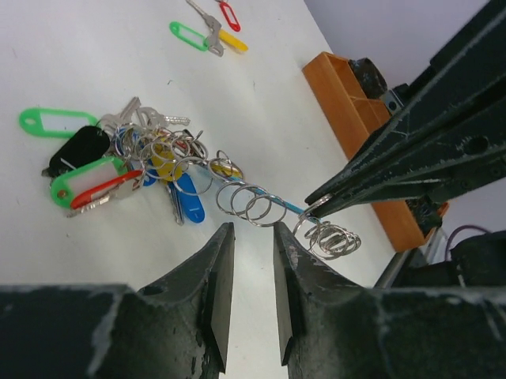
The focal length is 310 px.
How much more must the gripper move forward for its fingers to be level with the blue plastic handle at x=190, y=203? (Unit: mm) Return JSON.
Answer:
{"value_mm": 69}
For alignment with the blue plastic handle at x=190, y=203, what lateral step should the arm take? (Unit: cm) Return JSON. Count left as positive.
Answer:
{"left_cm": 5.1}
